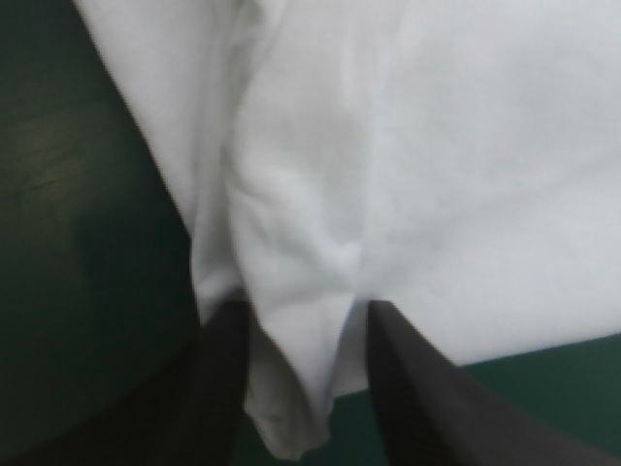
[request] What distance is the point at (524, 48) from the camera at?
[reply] 113 mm
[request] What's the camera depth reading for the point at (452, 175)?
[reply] 117 mm
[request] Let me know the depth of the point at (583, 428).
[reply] 152 mm
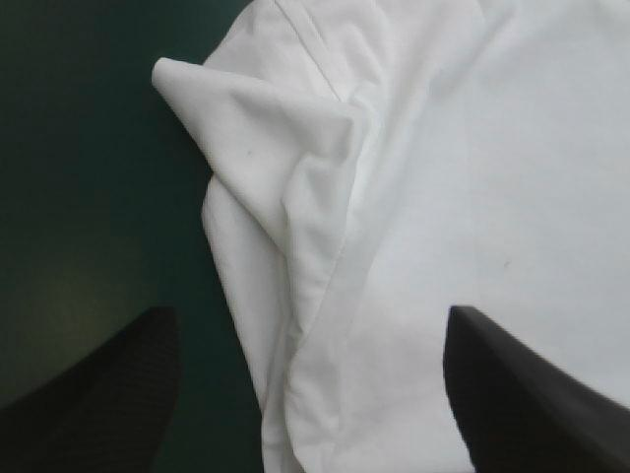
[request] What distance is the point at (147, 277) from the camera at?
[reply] 263 mm
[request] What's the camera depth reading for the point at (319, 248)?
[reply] 232 mm
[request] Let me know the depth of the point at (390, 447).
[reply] 266 mm
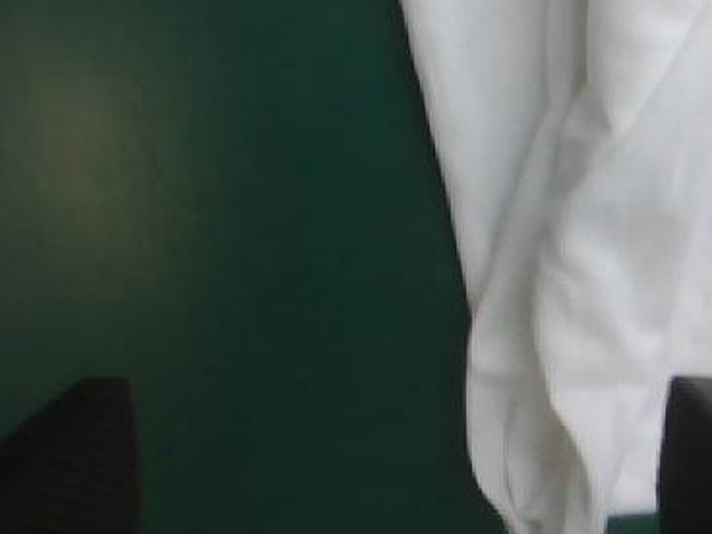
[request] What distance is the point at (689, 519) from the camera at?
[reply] 111 mm
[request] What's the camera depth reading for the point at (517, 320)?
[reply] 207 mm
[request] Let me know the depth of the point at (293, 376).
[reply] 228 mm
